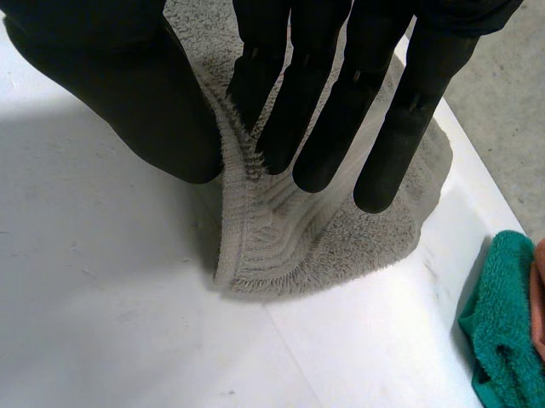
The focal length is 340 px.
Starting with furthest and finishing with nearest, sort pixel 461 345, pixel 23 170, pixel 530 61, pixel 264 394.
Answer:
pixel 530 61 → pixel 461 345 → pixel 264 394 → pixel 23 170

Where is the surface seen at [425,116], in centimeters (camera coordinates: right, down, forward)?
(5.3, -2.9, 11.3)

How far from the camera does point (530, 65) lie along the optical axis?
48.0 centimetres

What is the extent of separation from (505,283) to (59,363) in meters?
0.291

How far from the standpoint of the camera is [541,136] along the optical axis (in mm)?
492

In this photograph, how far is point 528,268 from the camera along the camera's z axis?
0.294 metres

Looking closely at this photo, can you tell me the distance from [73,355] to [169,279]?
0.120 feet

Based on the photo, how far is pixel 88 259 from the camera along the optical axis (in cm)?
10.5

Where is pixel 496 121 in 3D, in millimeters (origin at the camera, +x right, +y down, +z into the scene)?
(359, -126, 527)

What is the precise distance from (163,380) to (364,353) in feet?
0.352

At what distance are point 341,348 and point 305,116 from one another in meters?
0.111

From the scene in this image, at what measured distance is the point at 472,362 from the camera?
9.44 inches

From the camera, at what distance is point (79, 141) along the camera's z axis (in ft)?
0.393

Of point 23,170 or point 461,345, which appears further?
point 461,345

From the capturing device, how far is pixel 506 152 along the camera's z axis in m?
0.531

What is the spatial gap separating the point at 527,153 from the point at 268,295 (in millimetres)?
553

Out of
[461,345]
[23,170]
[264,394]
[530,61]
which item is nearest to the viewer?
[23,170]

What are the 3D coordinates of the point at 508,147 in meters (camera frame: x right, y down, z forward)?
(0.379, -0.085, 0.526)

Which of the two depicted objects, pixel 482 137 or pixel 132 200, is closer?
pixel 132 200

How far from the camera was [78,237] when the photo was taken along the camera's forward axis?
4.19 inches

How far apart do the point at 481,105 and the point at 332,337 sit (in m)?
0.531

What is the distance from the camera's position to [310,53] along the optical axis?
0.411 ft

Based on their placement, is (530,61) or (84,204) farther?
(530,61)
